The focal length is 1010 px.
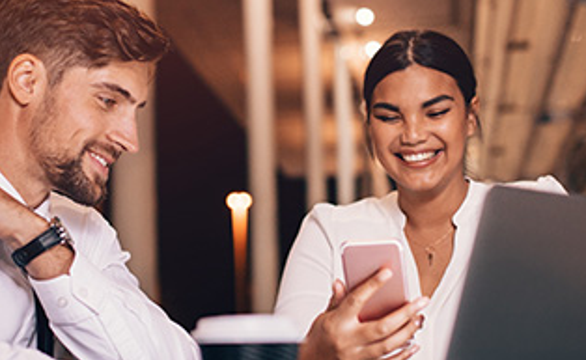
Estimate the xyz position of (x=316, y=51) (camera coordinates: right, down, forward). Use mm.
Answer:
(225, -1260, 9960)

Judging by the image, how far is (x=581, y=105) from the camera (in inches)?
383

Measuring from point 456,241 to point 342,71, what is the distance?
10.5 meters

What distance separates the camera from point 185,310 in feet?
44.0

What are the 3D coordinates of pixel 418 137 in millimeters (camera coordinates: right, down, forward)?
(256, -87, 2080)

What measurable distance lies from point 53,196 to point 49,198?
21cm

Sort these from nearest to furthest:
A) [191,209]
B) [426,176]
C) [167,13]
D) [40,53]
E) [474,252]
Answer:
1. [474,252]
2. [40,53]
3. [426,176]
4. [167,13]
5. [191,209]

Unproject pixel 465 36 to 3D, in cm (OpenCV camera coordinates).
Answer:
(193, -161, 1146)

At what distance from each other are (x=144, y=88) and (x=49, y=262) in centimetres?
54

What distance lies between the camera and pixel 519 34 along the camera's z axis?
8975mm

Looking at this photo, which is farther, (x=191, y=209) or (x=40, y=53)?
(x=191, y=209)

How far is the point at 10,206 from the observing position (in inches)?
53.3

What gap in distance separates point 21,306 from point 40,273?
0.14 meters

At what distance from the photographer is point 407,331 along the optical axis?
3.55ft

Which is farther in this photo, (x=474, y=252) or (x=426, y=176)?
(x=426, y=176)

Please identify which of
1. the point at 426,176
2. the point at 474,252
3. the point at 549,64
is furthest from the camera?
the point at 549,64

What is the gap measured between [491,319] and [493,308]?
11 millimetres

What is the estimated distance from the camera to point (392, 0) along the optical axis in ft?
35.0

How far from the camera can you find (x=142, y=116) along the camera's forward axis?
5.16 meters

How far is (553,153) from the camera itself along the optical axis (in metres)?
12.8

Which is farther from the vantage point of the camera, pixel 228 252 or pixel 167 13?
pixel 228 252

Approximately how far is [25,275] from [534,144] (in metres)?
11.5

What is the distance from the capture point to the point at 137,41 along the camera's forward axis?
1.78 metres
